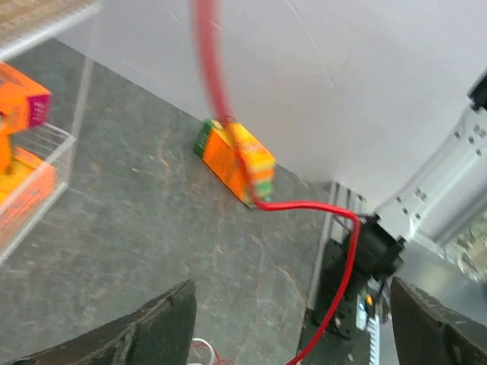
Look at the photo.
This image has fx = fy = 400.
end effector tip to the orange box at (13, 103) distance	15.7 inches.
